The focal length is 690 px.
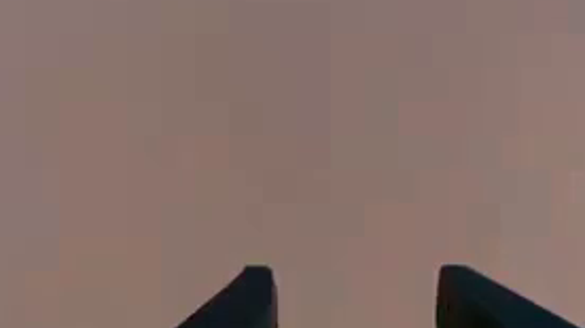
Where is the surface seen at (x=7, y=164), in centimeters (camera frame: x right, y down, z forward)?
(-6.9, 0.0, 16.8)

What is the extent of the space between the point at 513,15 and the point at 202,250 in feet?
0.354

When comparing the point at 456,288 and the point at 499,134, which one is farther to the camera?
the point at 499,134

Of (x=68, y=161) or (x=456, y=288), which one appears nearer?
(x=456, y=288)

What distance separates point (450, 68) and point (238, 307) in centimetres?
12.4

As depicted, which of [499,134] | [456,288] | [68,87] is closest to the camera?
[456,288]

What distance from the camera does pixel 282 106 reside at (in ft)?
0.596

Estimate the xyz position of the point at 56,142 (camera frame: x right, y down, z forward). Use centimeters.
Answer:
(-5.8, -0.5, 16.9)

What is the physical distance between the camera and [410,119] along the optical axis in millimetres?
191

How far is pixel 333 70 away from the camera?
18.3 cm

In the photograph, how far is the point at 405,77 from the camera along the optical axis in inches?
7.41

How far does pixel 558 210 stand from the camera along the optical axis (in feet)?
0.681

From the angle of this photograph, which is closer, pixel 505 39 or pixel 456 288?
pixel 456 288

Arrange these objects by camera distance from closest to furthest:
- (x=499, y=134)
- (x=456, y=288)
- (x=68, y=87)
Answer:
(x=456, y=288) → (x=68, y=87) → (x=499, y=134)

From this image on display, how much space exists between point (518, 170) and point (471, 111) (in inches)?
0.95

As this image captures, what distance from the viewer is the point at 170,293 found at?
0.600 feet

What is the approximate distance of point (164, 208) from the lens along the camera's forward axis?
7.04 inches

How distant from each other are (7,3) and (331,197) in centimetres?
9.4

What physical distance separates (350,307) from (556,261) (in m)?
0.068

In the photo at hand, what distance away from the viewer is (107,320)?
180 millimetres

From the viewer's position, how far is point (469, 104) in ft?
0.637

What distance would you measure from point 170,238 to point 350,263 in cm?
5.1

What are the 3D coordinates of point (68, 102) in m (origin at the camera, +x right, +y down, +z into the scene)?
(-0.055, -0.015, 0.169)
